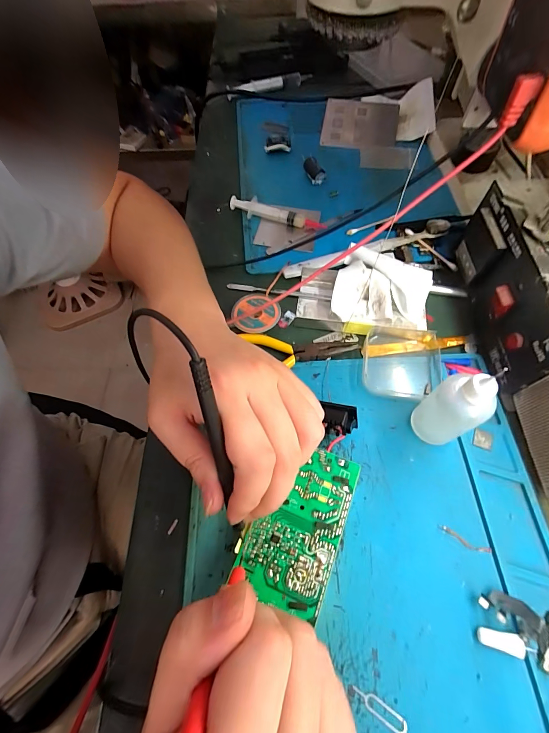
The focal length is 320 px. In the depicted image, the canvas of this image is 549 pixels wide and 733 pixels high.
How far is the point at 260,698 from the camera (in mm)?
102

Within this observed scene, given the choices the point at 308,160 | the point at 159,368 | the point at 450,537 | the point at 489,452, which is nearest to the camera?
the point at 159,368

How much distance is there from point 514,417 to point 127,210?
387 millimetres

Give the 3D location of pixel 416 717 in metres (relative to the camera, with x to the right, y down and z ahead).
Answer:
(0.081, 0.199, 0.183)

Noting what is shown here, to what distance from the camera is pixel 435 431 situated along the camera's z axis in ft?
0.775

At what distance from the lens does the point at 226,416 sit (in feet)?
0.515

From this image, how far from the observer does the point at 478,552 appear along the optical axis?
218mm

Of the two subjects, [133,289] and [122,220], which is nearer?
[122,220]

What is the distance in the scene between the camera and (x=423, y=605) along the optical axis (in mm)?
207

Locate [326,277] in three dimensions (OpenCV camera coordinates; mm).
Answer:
(53, -91, 332)

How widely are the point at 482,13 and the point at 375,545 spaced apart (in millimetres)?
416

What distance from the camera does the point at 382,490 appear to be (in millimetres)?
240

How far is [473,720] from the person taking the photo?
0.182 metres

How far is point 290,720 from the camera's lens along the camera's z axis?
106 mm

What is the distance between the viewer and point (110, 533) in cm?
41.6

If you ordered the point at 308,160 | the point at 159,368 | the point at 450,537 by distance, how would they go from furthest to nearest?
the point at 308,160, the point at 450,537, the point at 159,368

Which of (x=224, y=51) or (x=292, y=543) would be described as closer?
(x=292, y=543)

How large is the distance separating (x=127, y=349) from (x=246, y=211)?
3.294ft

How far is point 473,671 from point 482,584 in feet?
0.153

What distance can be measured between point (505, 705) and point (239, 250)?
1.312ft

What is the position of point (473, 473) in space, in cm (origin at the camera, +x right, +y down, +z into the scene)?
(15.0, 8.0, 24.2)

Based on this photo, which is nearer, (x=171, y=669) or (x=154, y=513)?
(x=171, y=669)

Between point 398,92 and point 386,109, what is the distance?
4.9 cm
